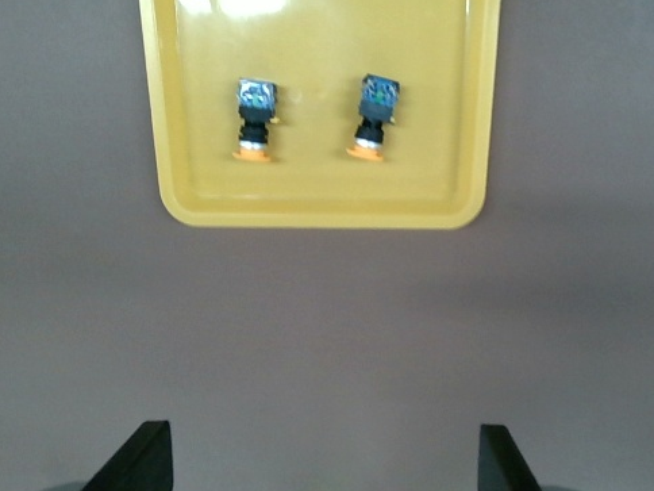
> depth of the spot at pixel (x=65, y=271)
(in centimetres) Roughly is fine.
Approximately 62 cm.
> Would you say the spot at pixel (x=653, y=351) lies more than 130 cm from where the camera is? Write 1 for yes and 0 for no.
0
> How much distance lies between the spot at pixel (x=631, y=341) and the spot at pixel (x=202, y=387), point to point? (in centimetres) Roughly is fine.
Somewhere around 52 cm.
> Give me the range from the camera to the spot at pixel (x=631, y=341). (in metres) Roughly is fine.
About 0.59 m.
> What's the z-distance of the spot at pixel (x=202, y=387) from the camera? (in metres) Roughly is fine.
The depth is 0.65 m.
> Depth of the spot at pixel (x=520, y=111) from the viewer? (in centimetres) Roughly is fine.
I'd say 52 cm.
